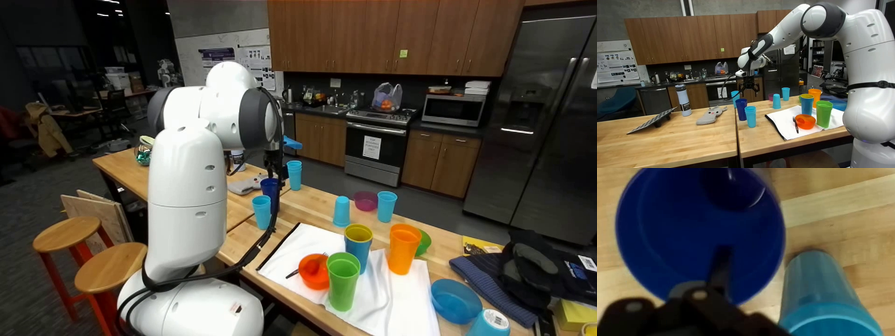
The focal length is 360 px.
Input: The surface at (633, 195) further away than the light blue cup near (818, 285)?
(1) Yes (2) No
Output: 2
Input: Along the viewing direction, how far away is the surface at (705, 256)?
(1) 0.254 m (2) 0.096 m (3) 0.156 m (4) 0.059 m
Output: 1
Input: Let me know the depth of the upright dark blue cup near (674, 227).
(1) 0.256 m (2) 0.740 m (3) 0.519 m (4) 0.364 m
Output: 1
